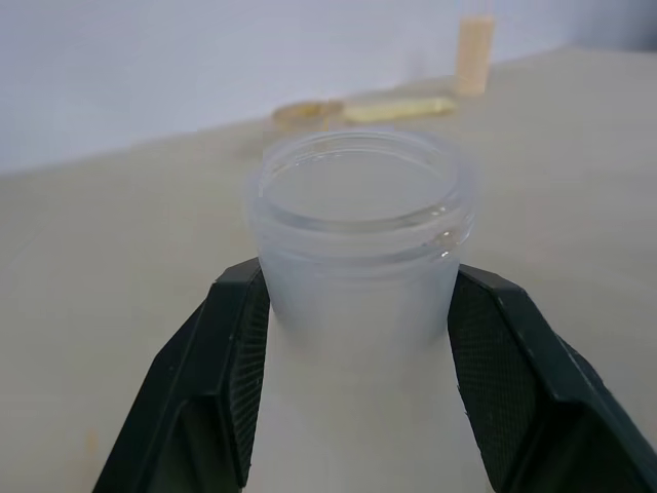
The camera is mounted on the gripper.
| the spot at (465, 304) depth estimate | 0.079 m |
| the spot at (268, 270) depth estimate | 0.081 m |
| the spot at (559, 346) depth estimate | 0.062 m |
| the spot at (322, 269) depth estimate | 0.077 m |
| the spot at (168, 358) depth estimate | 0.064 m |
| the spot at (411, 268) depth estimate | 0.077 m |
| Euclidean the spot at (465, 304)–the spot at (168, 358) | 0.054 m |
